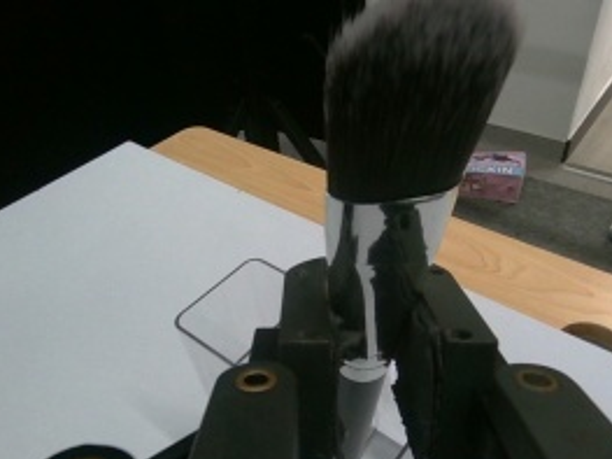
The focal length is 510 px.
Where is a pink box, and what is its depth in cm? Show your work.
Location: (494, 178)
Edges: (493, 152), (493, 199)
Size in the image = 199 - 152 = 47 px
Actual size ~ 13.7 cm
Depth = focal length * actual size / size in the image = 510 * 13.7 / 47 = 148.7 cm
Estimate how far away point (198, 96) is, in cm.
147.6
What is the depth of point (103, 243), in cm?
47.4
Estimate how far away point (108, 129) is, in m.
1.290
